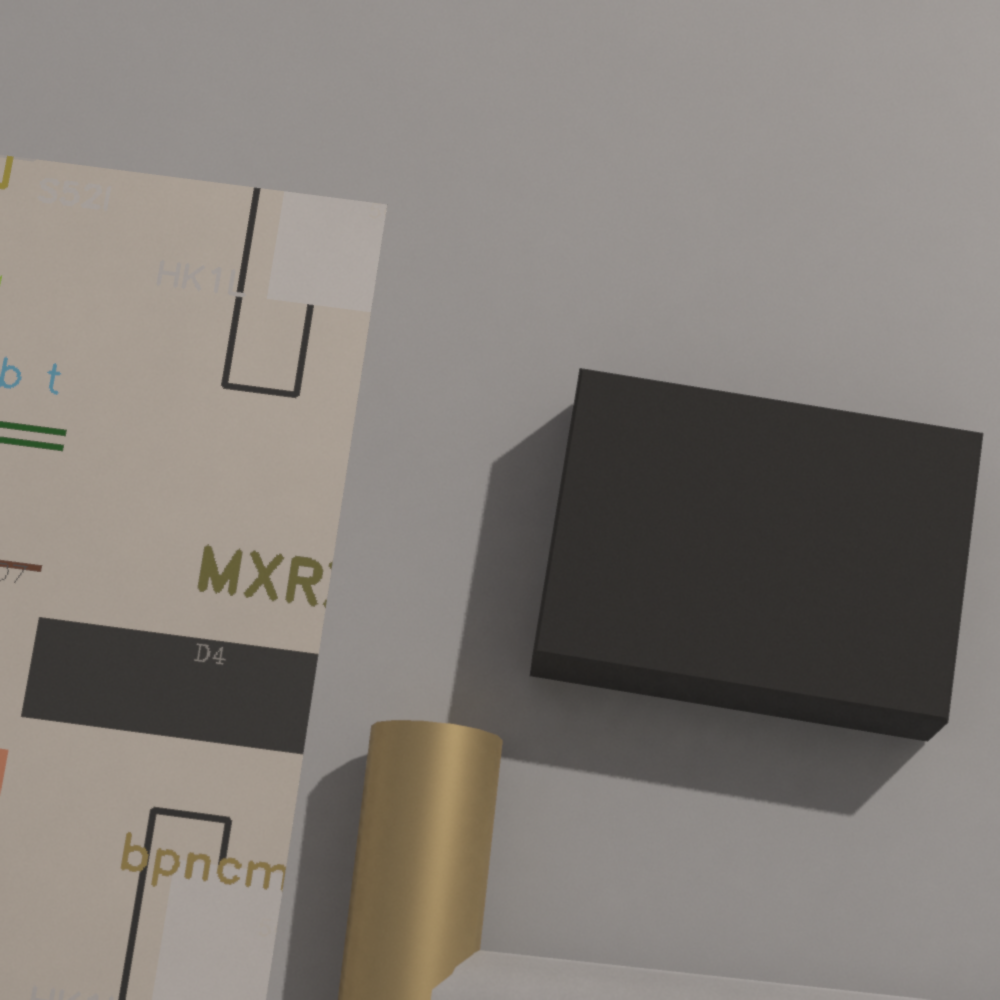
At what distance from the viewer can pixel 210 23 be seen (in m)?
0.576

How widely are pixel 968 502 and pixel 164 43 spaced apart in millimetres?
206

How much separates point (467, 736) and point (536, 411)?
0.080 metres

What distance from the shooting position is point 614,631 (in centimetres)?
51.6

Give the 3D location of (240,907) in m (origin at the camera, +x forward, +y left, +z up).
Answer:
(0.526, 0.053, -0.084)

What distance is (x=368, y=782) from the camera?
1.690 ft

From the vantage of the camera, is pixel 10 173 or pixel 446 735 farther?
pixel 10 173

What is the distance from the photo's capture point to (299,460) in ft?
1.806

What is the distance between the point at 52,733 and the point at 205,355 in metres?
0.088

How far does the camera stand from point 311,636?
54.1cm

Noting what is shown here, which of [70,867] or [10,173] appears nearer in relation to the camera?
[70,867]

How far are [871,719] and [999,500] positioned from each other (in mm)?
61

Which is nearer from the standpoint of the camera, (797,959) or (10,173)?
(797,959)

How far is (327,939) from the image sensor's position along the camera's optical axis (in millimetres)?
525

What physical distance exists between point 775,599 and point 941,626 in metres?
0.034

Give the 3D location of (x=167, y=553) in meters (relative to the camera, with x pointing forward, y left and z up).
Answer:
(0.545, 0.071, -0.011)

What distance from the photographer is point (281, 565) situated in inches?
21.43

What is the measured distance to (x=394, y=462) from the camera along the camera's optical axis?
1.807ft

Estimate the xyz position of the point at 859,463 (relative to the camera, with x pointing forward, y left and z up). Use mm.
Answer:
(526, -74, 7)

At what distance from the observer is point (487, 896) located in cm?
52.8

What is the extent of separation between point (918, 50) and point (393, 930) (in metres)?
0.231
